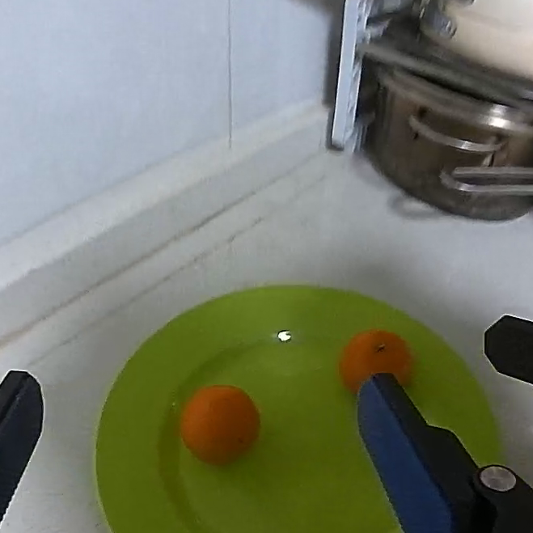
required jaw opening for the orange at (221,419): 4.0 centimetres
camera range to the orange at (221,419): 23.3 centimetres
